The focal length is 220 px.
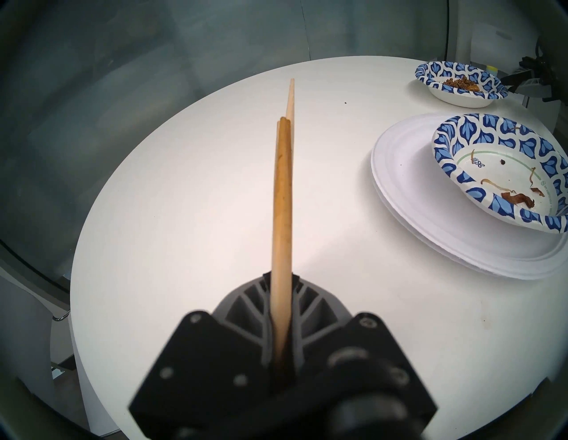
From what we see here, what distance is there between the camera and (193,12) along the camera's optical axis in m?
0.508

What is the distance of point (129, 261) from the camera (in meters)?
0.260

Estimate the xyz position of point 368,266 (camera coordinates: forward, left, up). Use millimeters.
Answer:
(194, -78, -44)

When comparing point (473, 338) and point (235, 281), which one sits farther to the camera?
point (235, 281)

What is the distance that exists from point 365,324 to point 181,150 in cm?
44.5

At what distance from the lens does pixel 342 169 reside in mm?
282

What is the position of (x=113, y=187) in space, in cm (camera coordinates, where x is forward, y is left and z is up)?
(39.2, 33.9, 6.1)

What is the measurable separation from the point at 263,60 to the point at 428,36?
1176mm

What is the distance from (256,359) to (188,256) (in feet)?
0.688

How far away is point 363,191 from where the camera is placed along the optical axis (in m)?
0.250

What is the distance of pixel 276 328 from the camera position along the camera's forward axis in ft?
0.301

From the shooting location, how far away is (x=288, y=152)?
116 mm

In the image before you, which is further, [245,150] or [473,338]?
[245,150]

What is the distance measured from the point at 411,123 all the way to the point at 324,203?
0.567 feet

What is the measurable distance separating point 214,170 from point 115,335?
0.854ft

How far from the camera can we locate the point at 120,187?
38.4cm

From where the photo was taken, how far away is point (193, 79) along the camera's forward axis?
64.3cm

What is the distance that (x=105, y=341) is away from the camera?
0.195 metres

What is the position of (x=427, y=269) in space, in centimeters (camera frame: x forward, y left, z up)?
(17.9, -12.8, -4.5)

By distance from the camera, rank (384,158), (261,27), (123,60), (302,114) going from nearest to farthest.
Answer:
(384,158), (302,114), (123,60), (261,27)

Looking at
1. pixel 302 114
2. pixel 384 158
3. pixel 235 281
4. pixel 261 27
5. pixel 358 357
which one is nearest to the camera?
pixel 358 357

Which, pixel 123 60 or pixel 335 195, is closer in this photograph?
pixel 335 195

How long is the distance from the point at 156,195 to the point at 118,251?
0.106 metres
